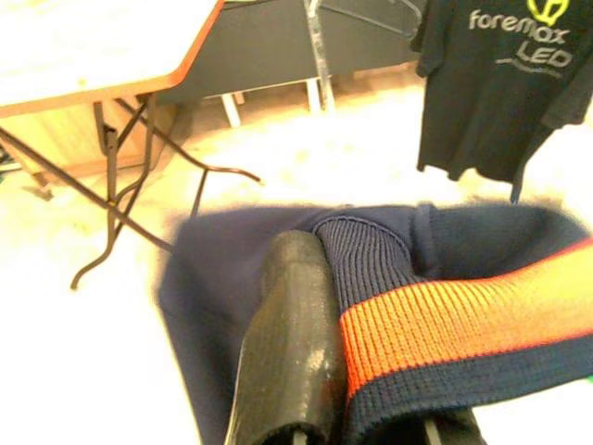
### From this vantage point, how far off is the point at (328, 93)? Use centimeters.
Somewhere near 79.6cm.

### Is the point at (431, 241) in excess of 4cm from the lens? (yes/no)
Yes.

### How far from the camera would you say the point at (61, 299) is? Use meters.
Maybe 1.148m.

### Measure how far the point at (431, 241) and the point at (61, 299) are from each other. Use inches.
It comes to 52.6in.

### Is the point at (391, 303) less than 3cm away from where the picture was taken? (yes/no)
No.

